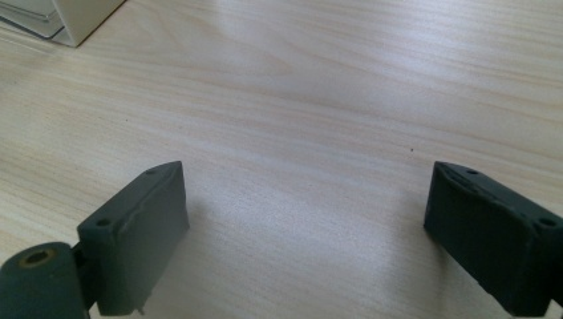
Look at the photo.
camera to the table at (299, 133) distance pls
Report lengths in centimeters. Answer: approximately 12.2cm
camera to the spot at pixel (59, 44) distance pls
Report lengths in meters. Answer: approximately 0.146m
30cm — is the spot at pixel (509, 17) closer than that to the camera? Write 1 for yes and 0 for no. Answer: 1
